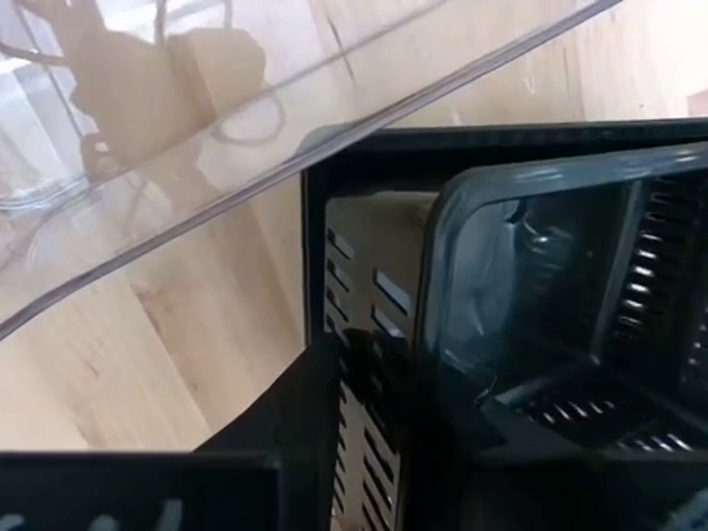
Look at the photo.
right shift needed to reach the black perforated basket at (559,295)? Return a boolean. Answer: True
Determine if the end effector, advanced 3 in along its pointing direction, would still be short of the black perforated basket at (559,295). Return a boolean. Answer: True
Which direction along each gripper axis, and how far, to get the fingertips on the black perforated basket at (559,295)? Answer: 3.7 in right, then 1.1 in down, then 3.7 in forward
